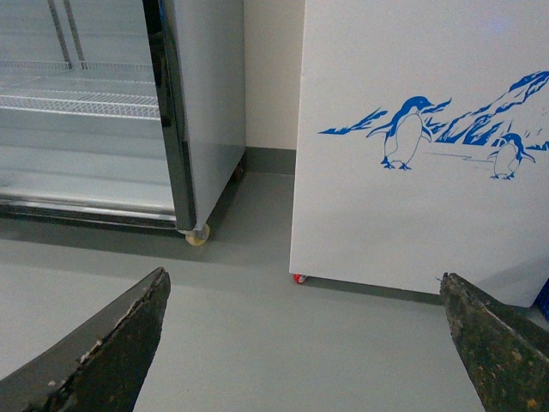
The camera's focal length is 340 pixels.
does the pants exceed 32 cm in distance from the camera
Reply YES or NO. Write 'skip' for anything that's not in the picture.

skip

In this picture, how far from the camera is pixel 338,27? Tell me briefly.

Roughly 49.1 cm.

